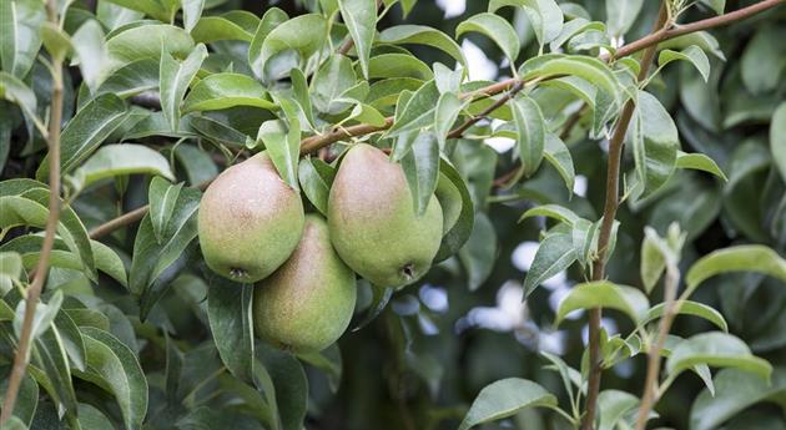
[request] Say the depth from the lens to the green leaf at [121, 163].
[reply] ~1.11 meters
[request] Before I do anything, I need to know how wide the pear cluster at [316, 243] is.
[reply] ~0.16 meters
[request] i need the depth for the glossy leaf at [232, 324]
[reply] ~1.27 meters
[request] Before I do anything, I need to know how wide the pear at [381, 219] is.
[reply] ~0.07 meters
